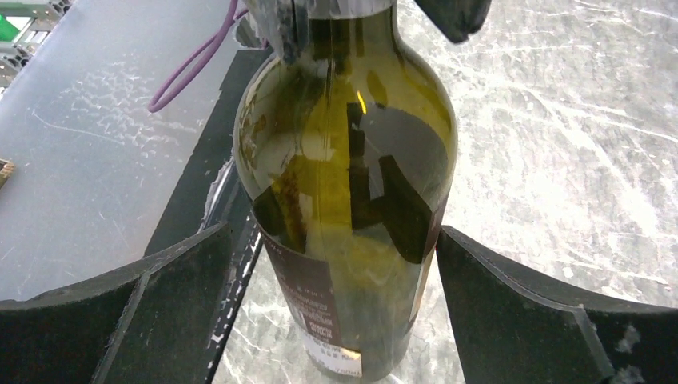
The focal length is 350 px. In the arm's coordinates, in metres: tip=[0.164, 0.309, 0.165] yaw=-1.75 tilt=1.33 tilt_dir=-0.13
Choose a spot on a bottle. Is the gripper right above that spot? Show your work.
Bottle: pixel (344, 136)
Where the gripper would land: (331, 233)
Offset right in the image ≈ 0.020 m
Offset up in the image ≈ 0.001 m
Image right, in the arm's axes = (cos(yaw), sin(yaw)) = (cos(-1.75), sin(-1.75)) = (-0.178, -0.984)
Image up, in the arm's axes = (-sin(yaw), cos(yaw)) = (0.984, -0.178)
Move = offset right × image right + offset up × image up = 0.020 × (-0.178, -0.984) + 0.001 × (0.984, -0.178) = (-0.003, -0.020) m
Target = tip + move = (0.164, 0.309) + (-0.003, -0.020) = (0.161, 0.289) m
Distance to move = √((-0.003)² + (-0.020)²) = 0.02022 m
Lined up (within 0.02 m)? 0.02022 ≥ 0.02, so no
